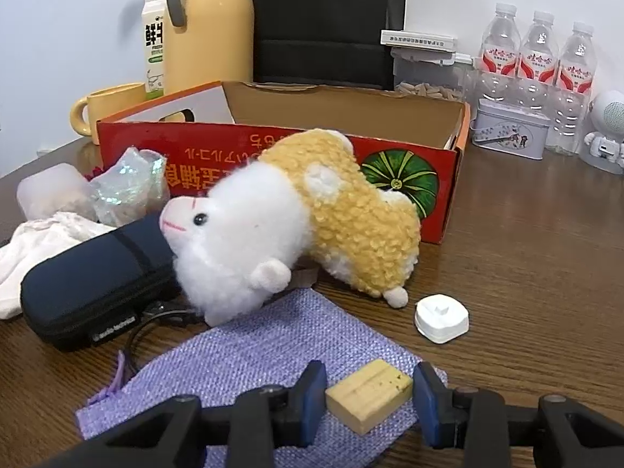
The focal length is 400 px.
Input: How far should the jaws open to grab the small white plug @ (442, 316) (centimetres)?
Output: 2.9 centimetres
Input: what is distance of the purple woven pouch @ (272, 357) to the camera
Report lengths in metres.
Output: 0.177 metres
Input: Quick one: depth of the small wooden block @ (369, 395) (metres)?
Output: 0.143 metres
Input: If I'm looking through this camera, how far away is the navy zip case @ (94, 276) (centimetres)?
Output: 17.7 centimetres
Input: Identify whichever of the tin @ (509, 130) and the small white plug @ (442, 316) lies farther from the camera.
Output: the tin
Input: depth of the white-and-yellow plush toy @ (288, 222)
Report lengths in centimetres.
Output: 17.6 centimetres
